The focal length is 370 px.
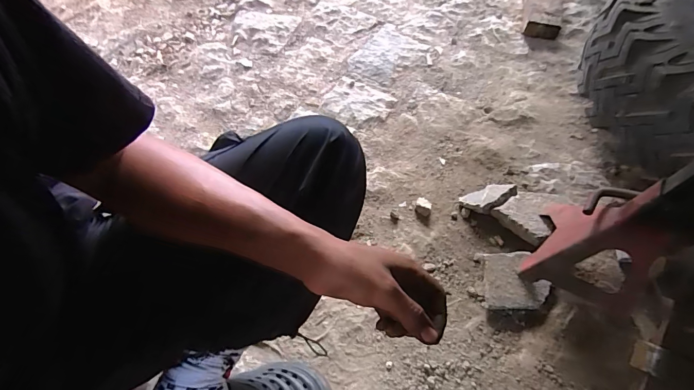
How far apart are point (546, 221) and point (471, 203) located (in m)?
0.134

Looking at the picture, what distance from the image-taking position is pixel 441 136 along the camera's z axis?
0.854m

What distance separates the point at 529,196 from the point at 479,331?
280mm

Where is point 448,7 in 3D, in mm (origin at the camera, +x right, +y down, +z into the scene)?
(298, -548, 1076)

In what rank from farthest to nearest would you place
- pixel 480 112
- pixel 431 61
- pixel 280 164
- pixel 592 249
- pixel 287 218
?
pixel 431 61 > pixel 480 112 > pixel 592 249 > pixel 280 164 > pixel 287 218

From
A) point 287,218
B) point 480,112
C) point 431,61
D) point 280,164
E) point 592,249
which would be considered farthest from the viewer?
point 431,61

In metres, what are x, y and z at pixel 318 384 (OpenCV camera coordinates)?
(-0.042, 0.283, 0.550)

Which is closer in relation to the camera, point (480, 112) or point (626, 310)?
point (626, 310)

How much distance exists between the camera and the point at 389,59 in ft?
3.179

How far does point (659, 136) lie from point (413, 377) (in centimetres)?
57.8

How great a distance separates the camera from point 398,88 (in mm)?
935

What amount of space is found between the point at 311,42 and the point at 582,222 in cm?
80.3

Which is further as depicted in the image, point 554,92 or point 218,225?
point 554,92

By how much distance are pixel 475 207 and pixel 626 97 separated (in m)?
0.328

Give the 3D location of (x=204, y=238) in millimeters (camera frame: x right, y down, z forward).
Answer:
(-143, 44, 367)

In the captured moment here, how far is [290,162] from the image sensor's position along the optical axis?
40.3 centimetres

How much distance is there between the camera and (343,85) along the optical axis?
0.955m

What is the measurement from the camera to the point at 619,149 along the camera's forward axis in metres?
0.705

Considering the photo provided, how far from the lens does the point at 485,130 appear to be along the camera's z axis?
858mm

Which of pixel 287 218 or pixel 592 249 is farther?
pixel 592 249

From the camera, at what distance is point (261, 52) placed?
1010 millimetres

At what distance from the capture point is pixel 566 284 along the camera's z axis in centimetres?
59.3

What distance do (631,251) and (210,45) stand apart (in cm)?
104.6
